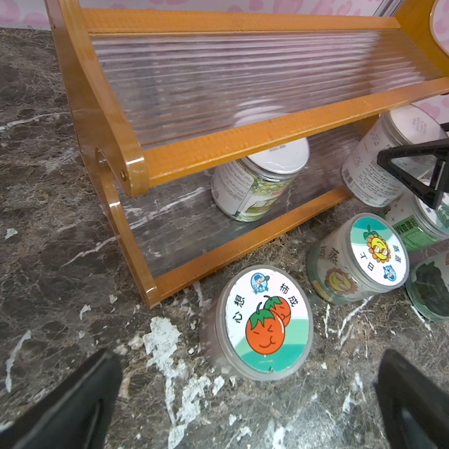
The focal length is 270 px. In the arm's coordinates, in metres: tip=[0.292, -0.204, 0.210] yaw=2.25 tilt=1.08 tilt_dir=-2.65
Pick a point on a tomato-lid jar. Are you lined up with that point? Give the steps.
Tomato-lid jar: pixel (259, 322)
Spot straight below the gripper: (176, 384)
Error right in the picture ≈ 0.050 m
Error up in the picture ≈ 0.038 m
Picture right, in the arm's axes = (cos(yaw), sin(yaw)) = (cos(2.25), sin(2.25)) = (-0.628, 0.778)
Picture up, in the arm's axes = (-sin(yaw), cos(yaw)) = (-0.778, -0.628)
Move = error right × picture right + error up × picture up = 0.050 × (-0.628, 0.778) + 0.038 × (-0.778, -0.628) = (-0.061, 0.015) m
New position = tip + move = (0.292, -0.204) + (-0.061, 0.015) = (0.231, -0.189) m
Length of the move = √((-0.061)² + 0.015²) = 0.063 m
Lined up (within 0.02 m)? 0.063 ≥ 0.02, so no
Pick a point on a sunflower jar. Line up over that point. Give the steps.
Sunflower jar: pixel (357, 263)
Spot straight below the gripper: (176, 384)
Error right in the picture ≈ 0.161 m
Error up in the picture ≈ 0.100 m
Picture right, in the arm's axes = (cos(yaw), sin(yaw)) = (cos(2.25), sin(2.25)) = (-0.628, 0.778)
Picture up, in the arm's axes = (-sin(yaw), cos(yaw)) = (-0.778, -0.628)
Move = error right × picture right + error up × picture up = 0.161 × (-0.628, 0.778) + 0.100 × (-0.778, -0.628) = (-0.179, 0.062) m
New position = tip + move = (0.292, -0.204) + (-0.179, 0.062) = (0.113, -0.142) m
Length of the move = √((-0.179)² + 0.062²) = 0.189 m
Lined up already (within 0.02 m)? 0.189 ≥ 0.02, so no
